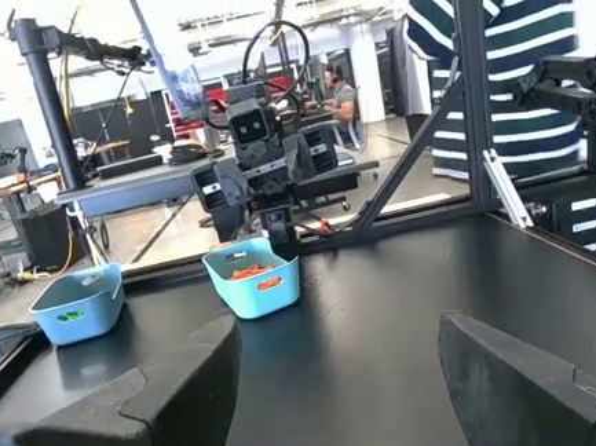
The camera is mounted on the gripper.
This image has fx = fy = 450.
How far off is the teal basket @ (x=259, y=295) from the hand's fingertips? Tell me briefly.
roughly 43.3 centimetres
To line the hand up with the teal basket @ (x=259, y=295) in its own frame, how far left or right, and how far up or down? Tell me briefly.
Shift 6.2 centimetres to the left and 17.7 centimetres down.
